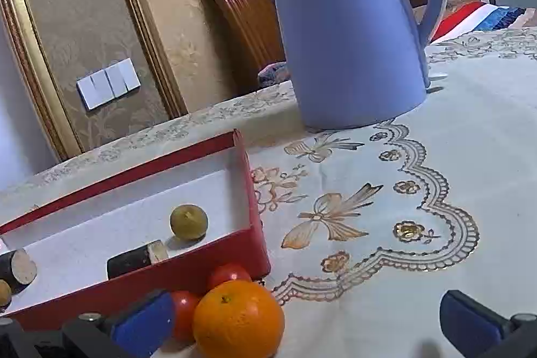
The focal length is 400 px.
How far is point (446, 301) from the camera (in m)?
0.12
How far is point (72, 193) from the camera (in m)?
0.38
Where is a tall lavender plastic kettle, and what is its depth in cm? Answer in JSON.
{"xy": [352, 38], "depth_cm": 38.0}
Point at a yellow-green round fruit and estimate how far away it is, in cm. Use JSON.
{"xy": [187, 219], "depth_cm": 28.3}
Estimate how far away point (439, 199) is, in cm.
25.4
